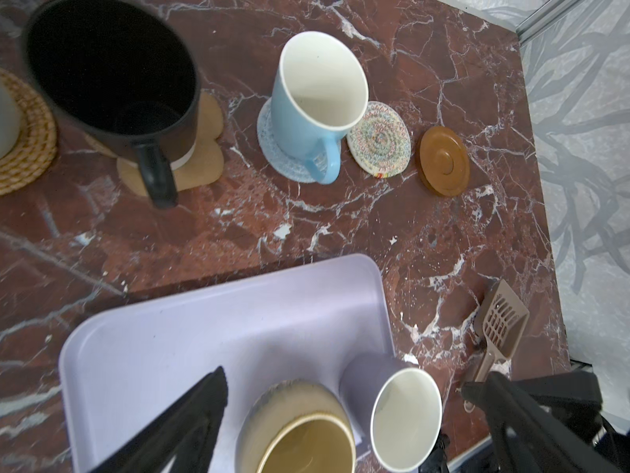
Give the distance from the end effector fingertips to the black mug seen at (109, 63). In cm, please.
Something like 27.8 centimeters.
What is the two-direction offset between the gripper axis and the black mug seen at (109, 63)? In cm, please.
To center the black mug seen at (109, 63) on the tool axis, the gripper moves 18.5 centimeters to the left and 10.7 centimeters up.
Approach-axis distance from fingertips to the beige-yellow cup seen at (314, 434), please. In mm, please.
97 millimeters from the fingertips.
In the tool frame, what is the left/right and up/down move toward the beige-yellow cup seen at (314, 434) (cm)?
Shift 3.9 centimeters to the left and 20.4 centimeters down.
